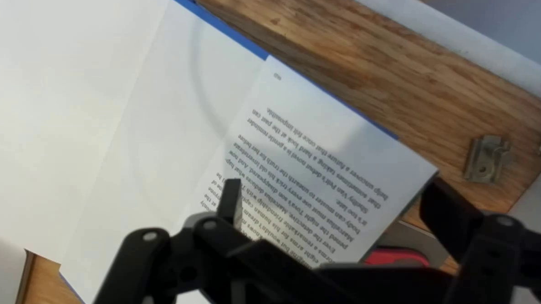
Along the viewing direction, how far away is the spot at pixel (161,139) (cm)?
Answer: 20.6 cm
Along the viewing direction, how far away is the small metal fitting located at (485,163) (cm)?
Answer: 23.6 cm
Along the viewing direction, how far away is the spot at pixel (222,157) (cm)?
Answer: 18.6 cm
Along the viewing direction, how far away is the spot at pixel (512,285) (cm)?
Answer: 8.1 cm
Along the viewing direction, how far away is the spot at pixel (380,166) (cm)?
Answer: 14.9 cm
